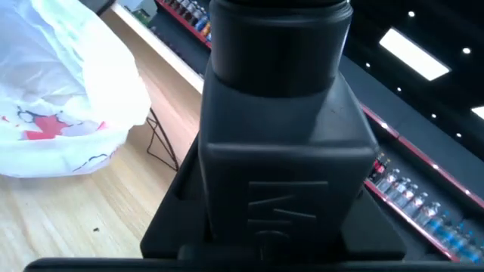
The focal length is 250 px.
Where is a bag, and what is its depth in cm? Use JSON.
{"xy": [74, 98], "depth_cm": 37.5}
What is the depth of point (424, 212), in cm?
154.1
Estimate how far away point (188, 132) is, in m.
0.575
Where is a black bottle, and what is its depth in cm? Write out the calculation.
Location: (288, 146)
Edge pixels: (200, 127), (369, 128)
Span in pixels = √((369 - 200)² + (128 - 127)²) = 169 px
Real span ≈ 3.8 cm
Distance = focal length × real span / span in pixels = 250 × 3.8 / 169 = 5.6 cm
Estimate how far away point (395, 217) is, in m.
1.662
